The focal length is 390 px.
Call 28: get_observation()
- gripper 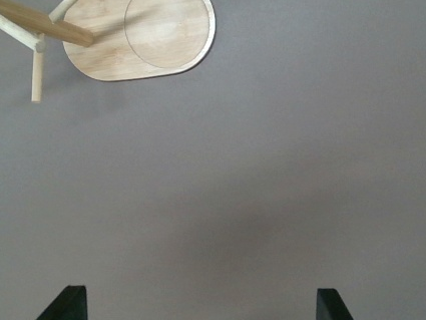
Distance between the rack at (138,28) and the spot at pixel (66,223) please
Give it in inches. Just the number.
12.3
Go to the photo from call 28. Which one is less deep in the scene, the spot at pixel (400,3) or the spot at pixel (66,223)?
spot at pixel (400,3)
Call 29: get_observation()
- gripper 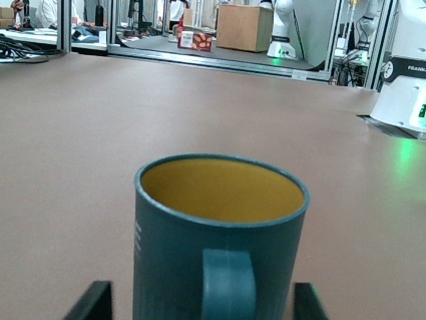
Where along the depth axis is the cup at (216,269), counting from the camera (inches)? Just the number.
5.5
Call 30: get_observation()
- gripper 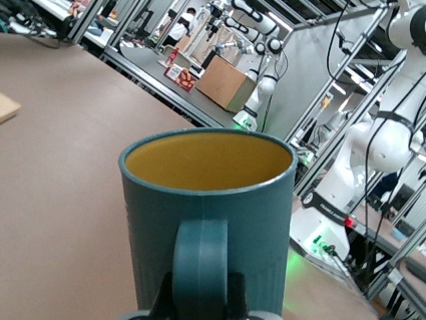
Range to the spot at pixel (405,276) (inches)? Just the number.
69.7
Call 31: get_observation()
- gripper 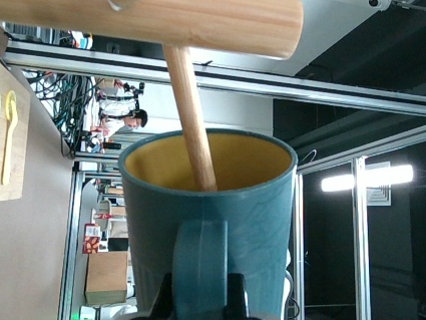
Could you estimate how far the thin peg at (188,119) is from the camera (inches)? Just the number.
6.2
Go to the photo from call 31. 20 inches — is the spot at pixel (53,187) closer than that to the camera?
no
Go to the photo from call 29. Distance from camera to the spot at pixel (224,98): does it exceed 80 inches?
no
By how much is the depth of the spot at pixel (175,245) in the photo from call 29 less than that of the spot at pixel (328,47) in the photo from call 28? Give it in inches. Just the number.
15.0
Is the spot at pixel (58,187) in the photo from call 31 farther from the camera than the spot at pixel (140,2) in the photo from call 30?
no
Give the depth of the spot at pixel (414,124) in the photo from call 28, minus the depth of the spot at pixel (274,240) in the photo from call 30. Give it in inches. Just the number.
15.1
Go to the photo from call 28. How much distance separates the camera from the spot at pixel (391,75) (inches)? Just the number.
20.9
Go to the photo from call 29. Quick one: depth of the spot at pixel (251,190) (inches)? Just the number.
8.3
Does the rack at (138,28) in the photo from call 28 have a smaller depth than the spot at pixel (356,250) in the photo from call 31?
yes
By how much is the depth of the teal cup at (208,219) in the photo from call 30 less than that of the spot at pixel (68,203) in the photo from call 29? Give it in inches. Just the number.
8.0
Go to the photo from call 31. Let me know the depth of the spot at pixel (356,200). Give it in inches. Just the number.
59.1
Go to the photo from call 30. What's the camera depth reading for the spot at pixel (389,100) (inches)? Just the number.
39.2
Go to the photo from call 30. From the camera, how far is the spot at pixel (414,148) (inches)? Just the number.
38.9
